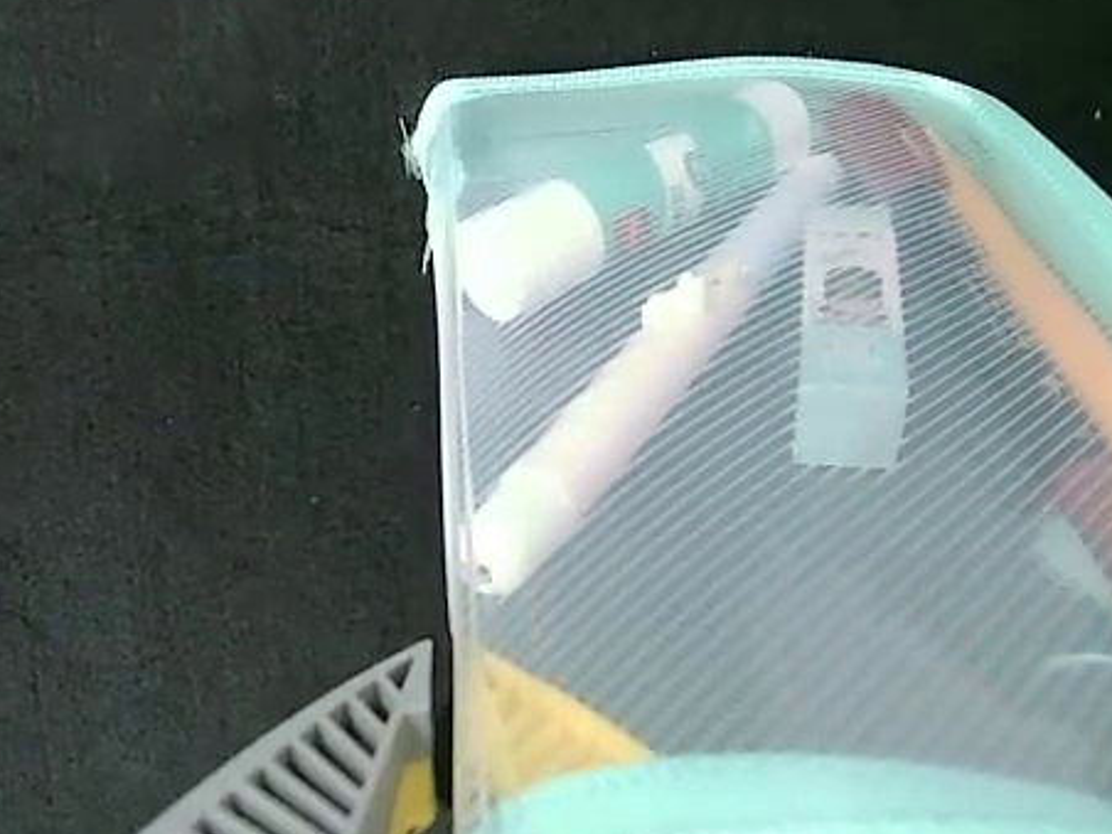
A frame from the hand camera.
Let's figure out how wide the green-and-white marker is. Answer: 2.1 centimeters
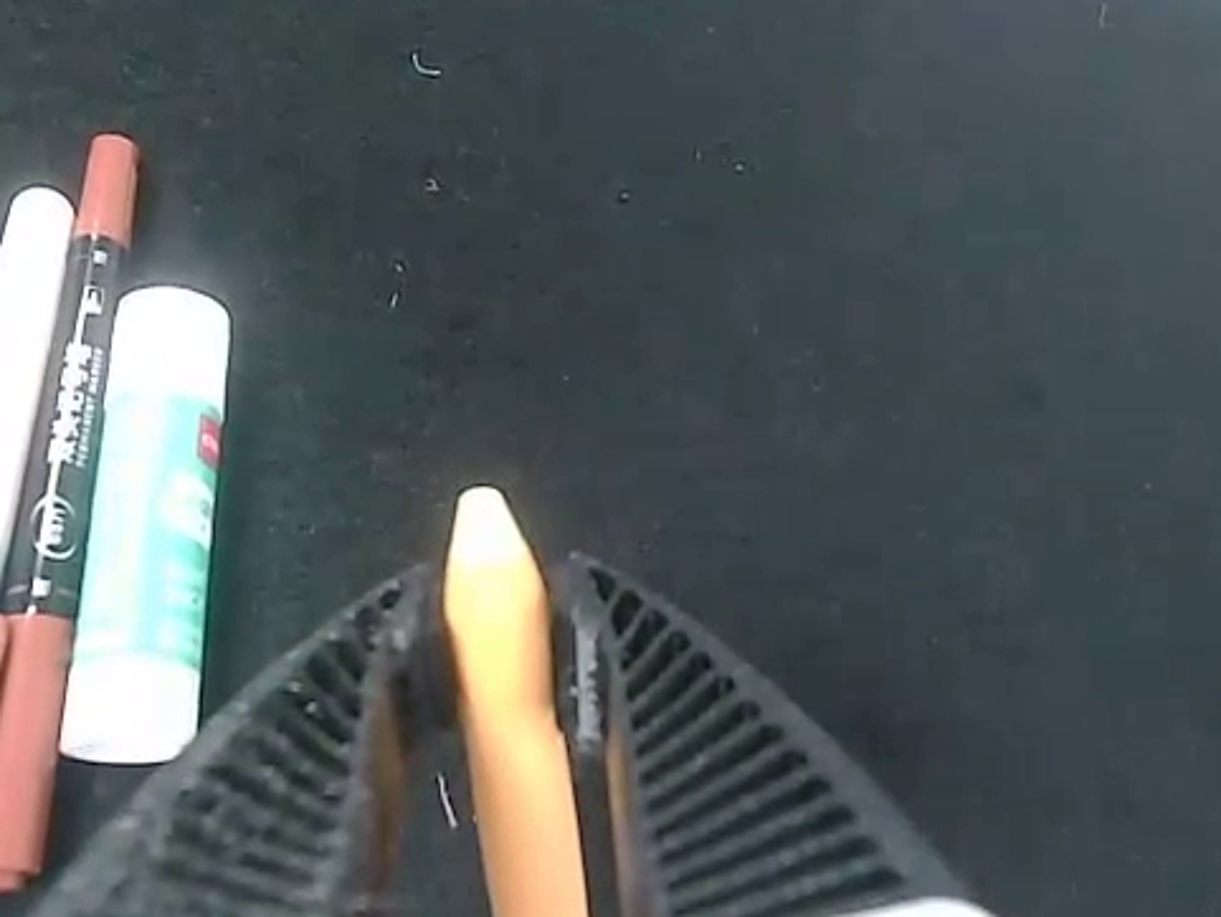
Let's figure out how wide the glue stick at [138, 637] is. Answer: 1.8 centimeters
